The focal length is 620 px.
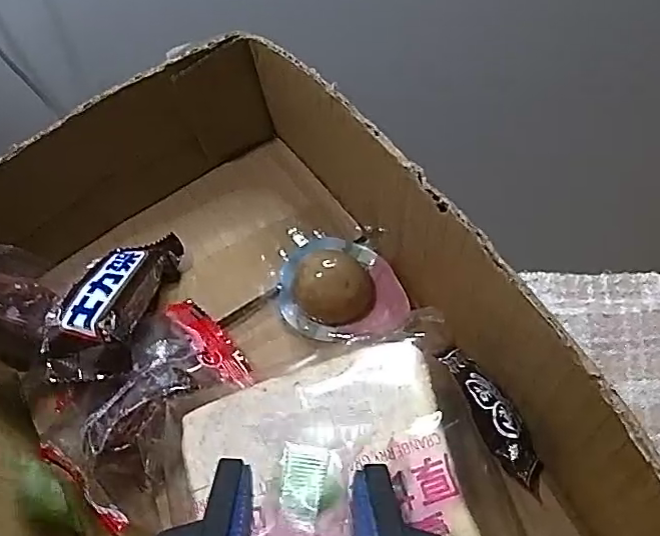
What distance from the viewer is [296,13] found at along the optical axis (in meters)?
0.560

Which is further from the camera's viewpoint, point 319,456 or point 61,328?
point 61,328

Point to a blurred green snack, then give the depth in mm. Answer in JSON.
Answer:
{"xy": [47, 494], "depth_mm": 197}

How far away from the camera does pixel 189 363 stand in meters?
0.206

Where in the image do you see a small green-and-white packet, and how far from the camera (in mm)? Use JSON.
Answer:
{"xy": [307, 479], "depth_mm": 159}

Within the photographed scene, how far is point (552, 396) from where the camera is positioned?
0.533 feet

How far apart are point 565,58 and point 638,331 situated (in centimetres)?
45.0

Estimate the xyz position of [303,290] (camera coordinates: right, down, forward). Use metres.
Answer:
(-0.009, 0.008, 0.224)

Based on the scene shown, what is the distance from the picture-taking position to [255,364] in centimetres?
22.4

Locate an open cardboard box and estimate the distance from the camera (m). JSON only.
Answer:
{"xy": [503, 304], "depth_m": 0.168}

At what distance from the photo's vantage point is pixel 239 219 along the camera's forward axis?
0.259 metres

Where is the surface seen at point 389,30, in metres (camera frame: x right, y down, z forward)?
(0.059, -0.233, 0.571)

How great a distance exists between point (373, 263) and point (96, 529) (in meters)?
0.143

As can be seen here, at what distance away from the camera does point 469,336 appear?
196mm

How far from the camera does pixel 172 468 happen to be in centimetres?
18.0

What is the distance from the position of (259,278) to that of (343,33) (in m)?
0.415

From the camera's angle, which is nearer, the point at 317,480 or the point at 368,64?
the point at 317,480

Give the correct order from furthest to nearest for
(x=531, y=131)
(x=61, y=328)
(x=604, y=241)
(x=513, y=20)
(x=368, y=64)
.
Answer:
(x=604, y=241) > (x=531, y=131) > (x=368, y=64) > (x=513, y=20) > (x=61, y=328)

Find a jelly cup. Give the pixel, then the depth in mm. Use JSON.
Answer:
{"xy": [335, 286], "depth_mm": 220}

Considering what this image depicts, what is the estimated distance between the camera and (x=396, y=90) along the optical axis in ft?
2.093

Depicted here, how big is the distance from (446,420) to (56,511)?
0.460ft
